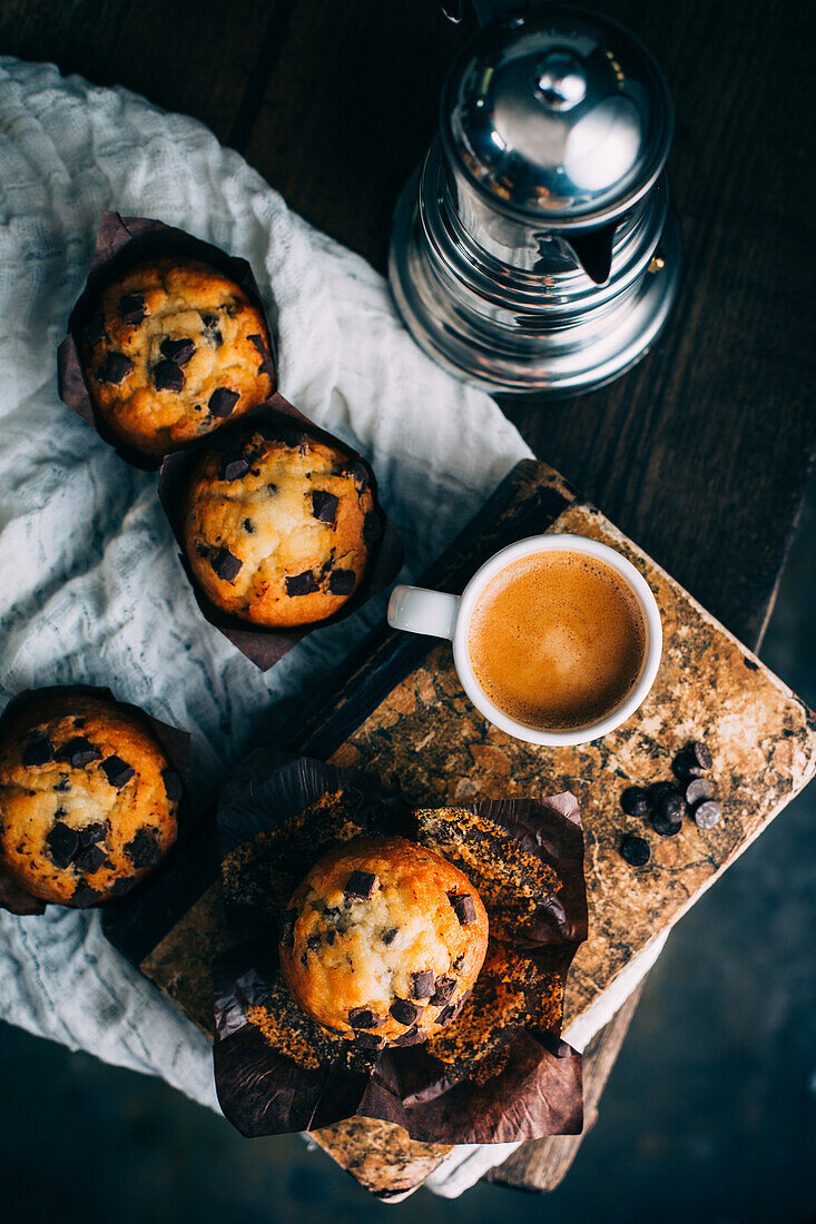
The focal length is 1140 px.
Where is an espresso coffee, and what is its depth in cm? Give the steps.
Location: (557, 640)
Endpoints: (532, 727), (582, 553)
Apparent span = √((582 − 532)² + (727 − 553)²) = 181 px
Physical span ≈ 5.9 cm
Depth = focal length × physical span ÷ apparent span = 1140 × 5.9 ÷ 181 = 37.2 cm
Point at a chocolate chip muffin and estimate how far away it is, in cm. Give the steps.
Location: (382, 943)
Endpoints: (353, 1040), (412, 842)
Apparent span = √((412 − 353)² + (1040 − 842)²) = 207 px
Physical span ≈ 6.2 cm
Depth = focal length × physical span ÷ apparent span = 1140 × 6.2 ÷ 207 = 34.1 cm
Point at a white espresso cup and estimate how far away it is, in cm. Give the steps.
Location: (462, 609)
Endpoints: (389, 603), (658, 660)
Apparent span = √((658 − 389)² + (660 − 603)²) = 275 px
Physical span ≈ 8.5 cm
Depth = focal length × physical span ÷ apparent span = 1140 × 8.5 ÷ 275 = 35.2 cm
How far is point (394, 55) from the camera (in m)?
0.43
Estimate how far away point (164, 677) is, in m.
0.42
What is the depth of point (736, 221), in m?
0.43
